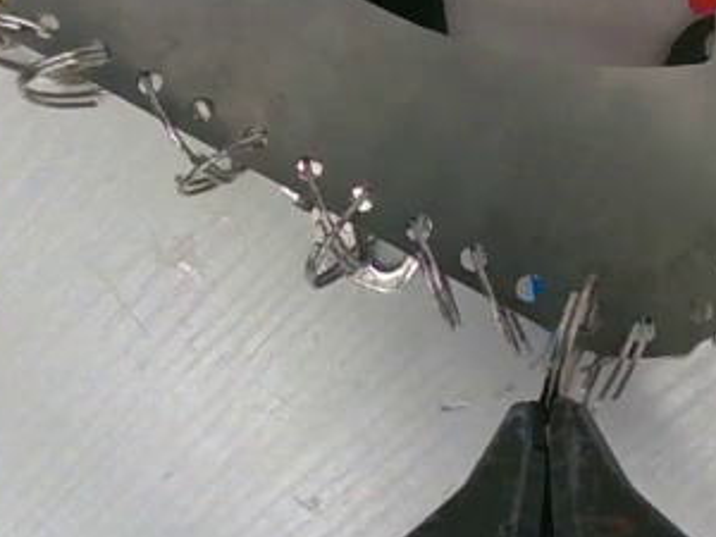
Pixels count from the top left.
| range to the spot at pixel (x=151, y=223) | 20.7 cm |
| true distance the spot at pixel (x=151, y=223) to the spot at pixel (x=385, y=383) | 5.4 cm |
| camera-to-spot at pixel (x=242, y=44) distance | 18.8 cm |
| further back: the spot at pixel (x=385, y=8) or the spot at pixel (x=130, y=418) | the spot at pixel (x=130, y=418) |
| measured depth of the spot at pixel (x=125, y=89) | 19.5 cm |
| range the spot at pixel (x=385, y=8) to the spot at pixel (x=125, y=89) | 4.9 cm |
